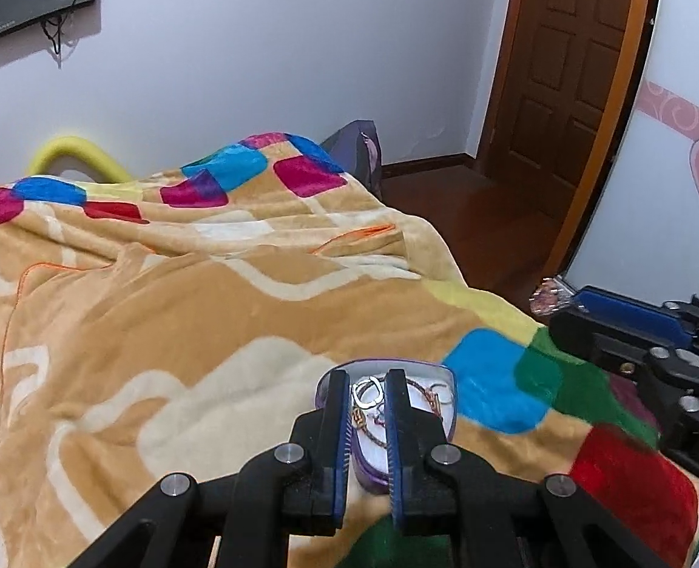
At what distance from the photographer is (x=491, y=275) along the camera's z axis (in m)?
1.360

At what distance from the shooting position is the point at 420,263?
1.784 ft

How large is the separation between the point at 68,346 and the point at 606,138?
1.244 metres

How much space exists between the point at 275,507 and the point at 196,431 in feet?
0.699

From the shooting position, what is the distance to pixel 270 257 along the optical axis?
0.385 m

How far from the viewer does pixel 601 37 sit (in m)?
1.115

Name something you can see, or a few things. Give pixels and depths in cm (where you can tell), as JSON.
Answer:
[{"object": "purple-rimmed white dish", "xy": [445, 383], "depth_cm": 25.6}, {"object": "silver ring", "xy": [366, 392]}, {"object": "wooden door", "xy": [570, 49], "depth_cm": 128.3}, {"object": "patterned blanket", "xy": [157, 292], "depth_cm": 30.5}]

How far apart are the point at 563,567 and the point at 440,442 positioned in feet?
0.147

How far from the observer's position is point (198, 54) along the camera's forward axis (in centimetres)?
103.8

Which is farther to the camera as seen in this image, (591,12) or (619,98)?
(591,12)

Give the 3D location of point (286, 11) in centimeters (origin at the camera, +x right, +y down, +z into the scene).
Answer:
(-24.6, -100.2, 109.3)

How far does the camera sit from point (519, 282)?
4.371 ft

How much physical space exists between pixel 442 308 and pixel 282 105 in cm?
128.3

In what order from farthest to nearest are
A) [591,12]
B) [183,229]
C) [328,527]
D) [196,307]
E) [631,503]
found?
[591,12]
[183,229]
[196,307]
[631,503]
[328,527]

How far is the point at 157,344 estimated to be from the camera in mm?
274

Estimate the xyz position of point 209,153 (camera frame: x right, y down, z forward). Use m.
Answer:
(-0.539, -0.497, 1.300)

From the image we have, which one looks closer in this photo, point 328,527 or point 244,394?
point 328,527

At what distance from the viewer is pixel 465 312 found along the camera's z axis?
0.347 meters
